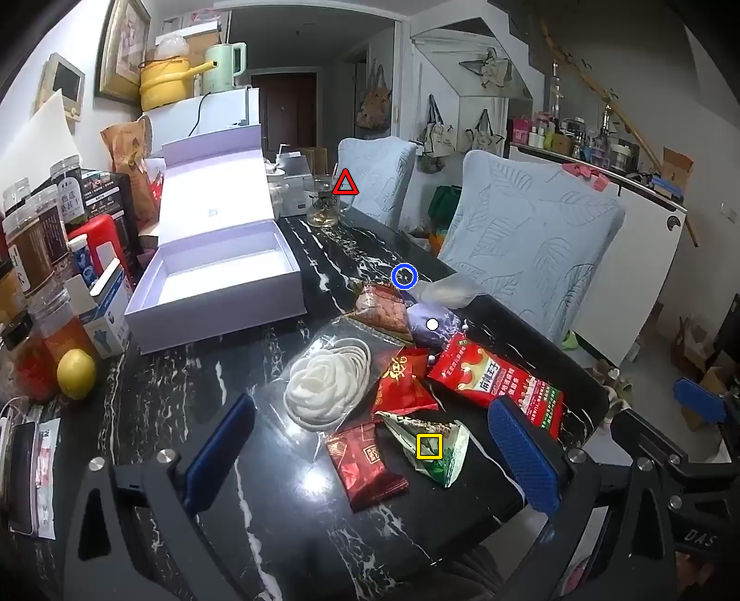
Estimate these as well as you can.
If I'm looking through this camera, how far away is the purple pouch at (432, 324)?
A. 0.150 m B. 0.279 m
B. 0.279 m
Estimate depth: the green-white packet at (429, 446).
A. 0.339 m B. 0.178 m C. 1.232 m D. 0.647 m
B. 0.178 m
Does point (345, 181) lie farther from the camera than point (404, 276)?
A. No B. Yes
B. Yes
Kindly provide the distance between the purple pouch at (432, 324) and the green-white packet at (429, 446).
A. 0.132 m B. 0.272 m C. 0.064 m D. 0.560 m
A. 0.132 m
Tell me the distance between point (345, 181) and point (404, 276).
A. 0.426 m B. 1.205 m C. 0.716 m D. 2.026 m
C. 0.716 m
